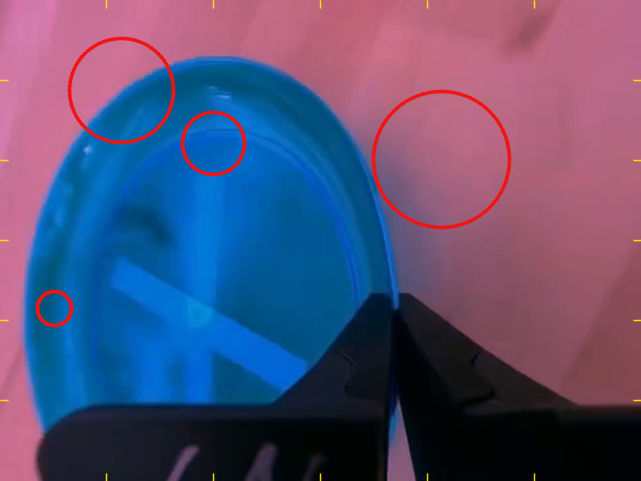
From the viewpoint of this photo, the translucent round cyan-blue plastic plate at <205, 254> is 0.15 m away.
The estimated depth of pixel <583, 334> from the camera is 0.11 m.
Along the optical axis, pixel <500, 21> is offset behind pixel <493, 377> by 0.06 m.
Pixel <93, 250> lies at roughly 0.16 m from the camera.
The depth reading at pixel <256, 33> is 0.16 m.
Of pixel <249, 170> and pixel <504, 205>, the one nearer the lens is pixel <504, 205>.
